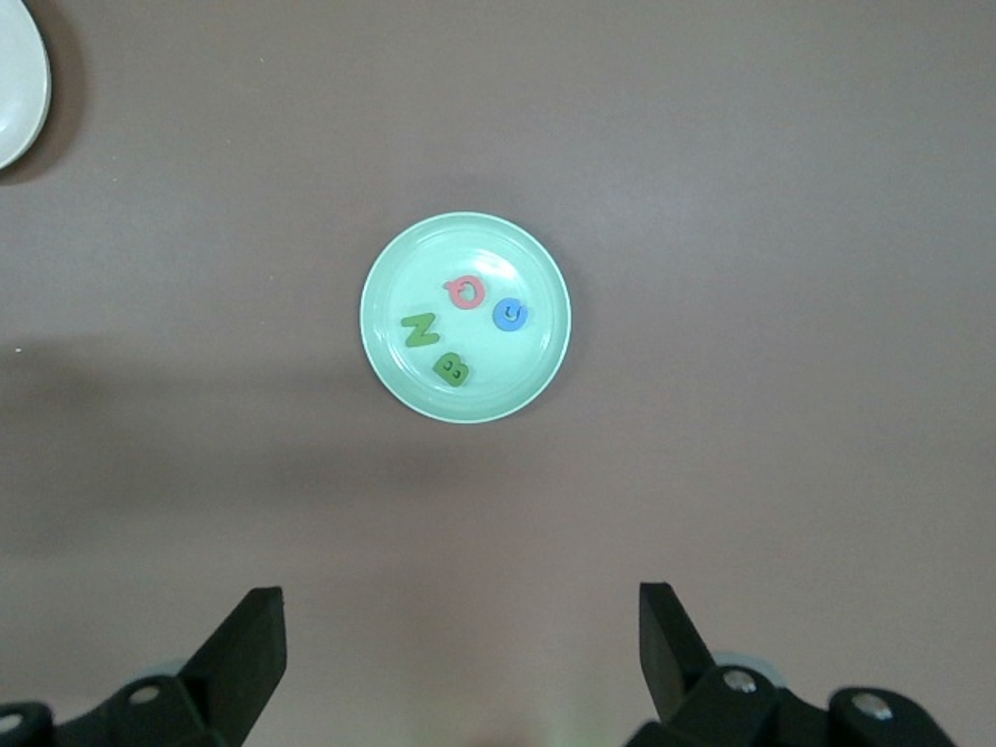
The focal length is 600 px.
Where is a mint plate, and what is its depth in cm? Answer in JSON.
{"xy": [399, 273], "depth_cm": 57.6}
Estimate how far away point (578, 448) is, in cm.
60.6
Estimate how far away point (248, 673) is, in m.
0.127
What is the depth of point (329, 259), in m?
0.583
